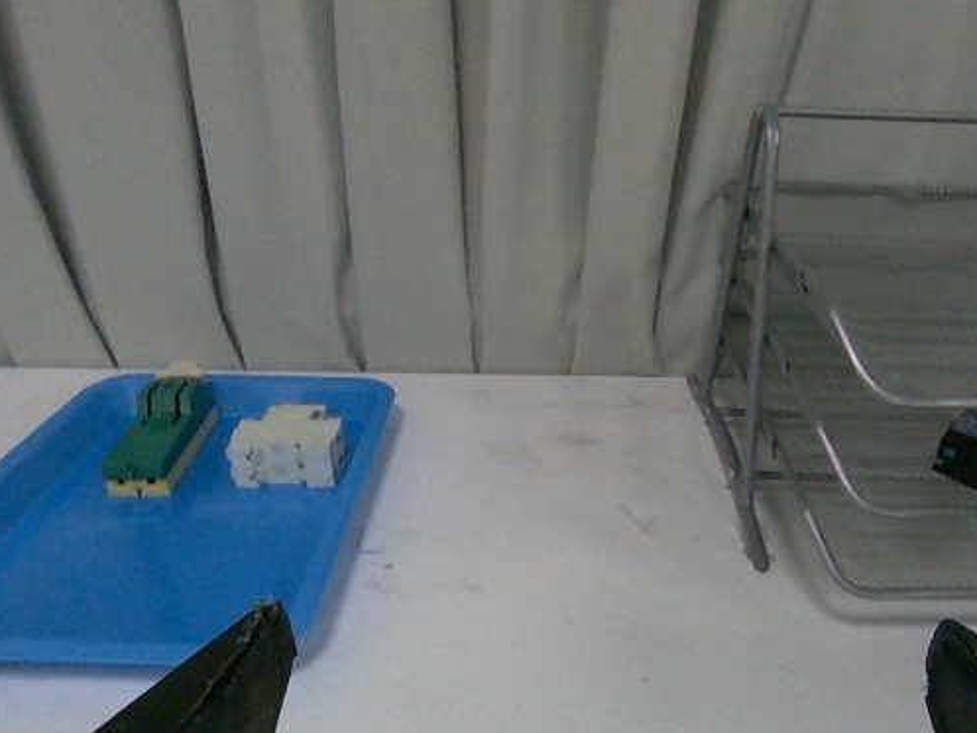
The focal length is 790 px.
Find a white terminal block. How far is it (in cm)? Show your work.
Location: (287, 447)
Endpoints: (229, 446), (344, 446)
Span in pixels = 344 - 229 = 115 px
Actual span ≈ 8.4 cm
Distance = focal length * actual span / span in pixels = 790 * 8.4 / 115 = 57.7 cm
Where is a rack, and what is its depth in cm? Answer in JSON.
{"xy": [926, 270], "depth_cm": 67.9}
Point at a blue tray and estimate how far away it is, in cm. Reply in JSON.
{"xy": [40, 568], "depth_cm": 51.0}
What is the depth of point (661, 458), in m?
0.64
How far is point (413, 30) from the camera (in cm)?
57.7
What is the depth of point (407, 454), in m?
0.64
